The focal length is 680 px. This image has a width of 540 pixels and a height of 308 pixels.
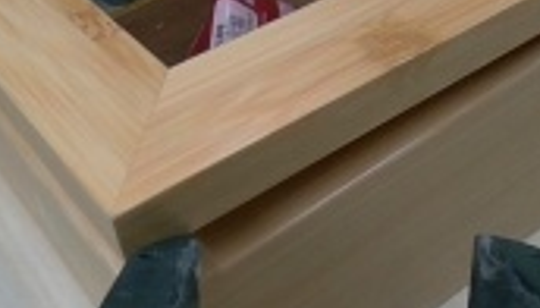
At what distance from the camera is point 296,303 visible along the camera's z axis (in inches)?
4.95

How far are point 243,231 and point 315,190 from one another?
0.052ft

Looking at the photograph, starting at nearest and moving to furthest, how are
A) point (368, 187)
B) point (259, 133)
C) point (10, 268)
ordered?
point (259, 133) < point (368, 187) < point (10, 268)

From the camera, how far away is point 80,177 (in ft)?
0.284

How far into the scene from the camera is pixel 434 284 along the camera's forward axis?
6.97 inches

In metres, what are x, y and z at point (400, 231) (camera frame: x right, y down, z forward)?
(0.027, 0.016, 0.140)

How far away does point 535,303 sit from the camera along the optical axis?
76mm

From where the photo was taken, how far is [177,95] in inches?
3.79

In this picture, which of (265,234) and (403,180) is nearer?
(265,234)

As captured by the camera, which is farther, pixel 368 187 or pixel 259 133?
pixel 368 187

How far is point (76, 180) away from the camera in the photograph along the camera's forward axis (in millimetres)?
87

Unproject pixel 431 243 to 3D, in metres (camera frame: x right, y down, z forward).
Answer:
(0.038, 0.021, 0.161)

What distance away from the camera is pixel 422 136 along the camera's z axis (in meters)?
0.118

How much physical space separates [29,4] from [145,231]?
0.055 meters

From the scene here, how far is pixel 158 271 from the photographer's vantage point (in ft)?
0.266

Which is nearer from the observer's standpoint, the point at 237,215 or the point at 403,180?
the point at 237,215

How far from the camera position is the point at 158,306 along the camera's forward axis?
0.073m

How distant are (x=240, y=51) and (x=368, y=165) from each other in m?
0.029

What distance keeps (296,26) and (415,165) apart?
35 millimetres

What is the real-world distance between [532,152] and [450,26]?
3.02 inches

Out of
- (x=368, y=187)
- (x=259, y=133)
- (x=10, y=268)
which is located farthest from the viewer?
(x=10, y=268)

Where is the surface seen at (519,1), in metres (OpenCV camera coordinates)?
(0.040, -0.024, 0.112)

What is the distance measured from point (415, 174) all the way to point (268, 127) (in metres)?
0.045
